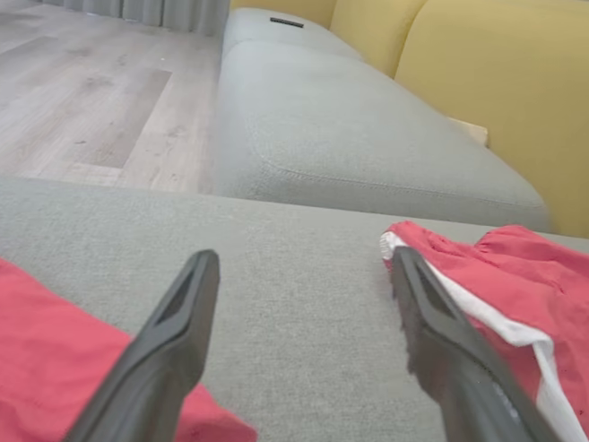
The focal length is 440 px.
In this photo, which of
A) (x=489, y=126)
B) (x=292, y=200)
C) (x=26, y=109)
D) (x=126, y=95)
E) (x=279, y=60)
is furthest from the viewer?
(x=126, y=95)

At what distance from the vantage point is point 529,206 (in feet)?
2.458

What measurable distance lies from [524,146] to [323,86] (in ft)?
1.493

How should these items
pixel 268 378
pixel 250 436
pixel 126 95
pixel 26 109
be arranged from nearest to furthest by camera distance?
pixel 250 436, pixel 268 378, pixel 26 109, pixel 126 95

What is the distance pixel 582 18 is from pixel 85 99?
62.50 inches

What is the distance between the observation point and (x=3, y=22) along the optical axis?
2.475m

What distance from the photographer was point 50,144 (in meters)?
1.285

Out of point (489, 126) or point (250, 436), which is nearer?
point (250, 436)

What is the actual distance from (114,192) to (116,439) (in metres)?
0.385

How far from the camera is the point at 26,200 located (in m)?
0.369

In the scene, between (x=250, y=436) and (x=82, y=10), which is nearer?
(x=250, y=436)

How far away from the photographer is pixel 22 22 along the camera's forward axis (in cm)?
254.7

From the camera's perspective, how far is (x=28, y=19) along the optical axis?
8.738 feet

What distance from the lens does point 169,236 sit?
0.349 metres

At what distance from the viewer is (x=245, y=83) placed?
100.7cm

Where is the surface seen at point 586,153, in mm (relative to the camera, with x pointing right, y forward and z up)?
(517, 756, 119)

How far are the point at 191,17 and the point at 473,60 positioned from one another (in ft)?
9.446

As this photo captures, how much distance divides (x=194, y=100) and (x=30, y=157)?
86.9 cm

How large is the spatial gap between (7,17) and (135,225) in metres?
2.975

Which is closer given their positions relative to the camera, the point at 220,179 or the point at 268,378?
the point at 268,378

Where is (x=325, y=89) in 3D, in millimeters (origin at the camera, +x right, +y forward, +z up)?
(70, 972, 292)

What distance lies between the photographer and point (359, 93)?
3.341ft

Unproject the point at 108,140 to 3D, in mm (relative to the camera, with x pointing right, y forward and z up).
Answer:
(-587, 1394, 256)
